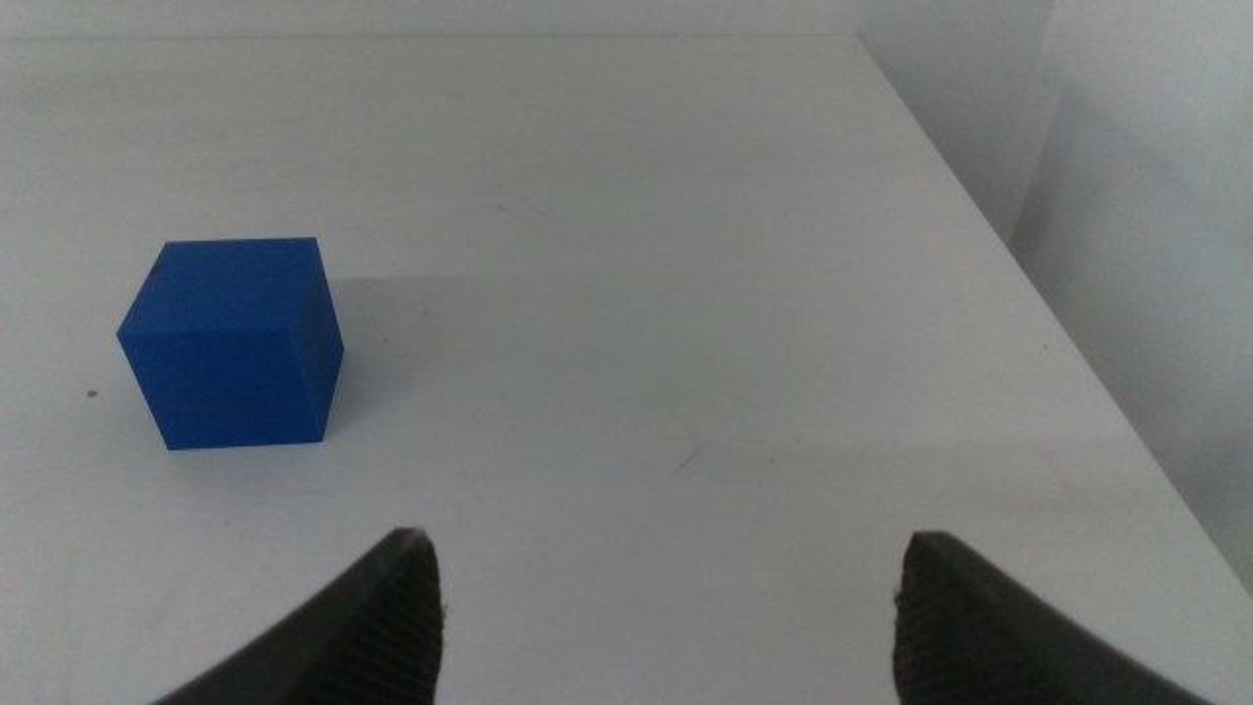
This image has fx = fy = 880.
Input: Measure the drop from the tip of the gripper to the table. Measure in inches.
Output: The drop is 4.7 inches.
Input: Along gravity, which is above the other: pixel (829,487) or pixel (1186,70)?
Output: It's pixel (1186,70).
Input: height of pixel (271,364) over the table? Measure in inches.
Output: It's 1.4 inches up.
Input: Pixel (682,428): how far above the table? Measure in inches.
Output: Its height is 0.0 inches.
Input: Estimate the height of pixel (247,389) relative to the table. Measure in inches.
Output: Its height is 1.0 inches.
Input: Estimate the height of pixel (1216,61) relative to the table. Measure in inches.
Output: It's 2.1 inches up.
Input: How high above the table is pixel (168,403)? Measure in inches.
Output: It's 0.8 inches up.
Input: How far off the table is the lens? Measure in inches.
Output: It's 8.7 inches up.
